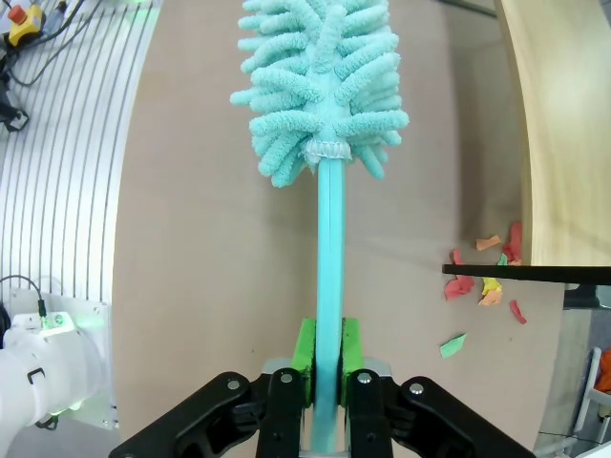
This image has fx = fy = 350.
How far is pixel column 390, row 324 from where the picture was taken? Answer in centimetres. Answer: approximately 37.7 cm
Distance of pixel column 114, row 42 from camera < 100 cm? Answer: yep
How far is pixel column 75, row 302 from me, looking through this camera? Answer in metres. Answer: approximately 0.495 m
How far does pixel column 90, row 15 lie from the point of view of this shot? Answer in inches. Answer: approximately 20.0 in
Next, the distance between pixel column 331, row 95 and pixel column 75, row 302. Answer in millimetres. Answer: approximately 583 mm
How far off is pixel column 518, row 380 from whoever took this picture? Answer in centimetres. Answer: approximately 37.7 cm
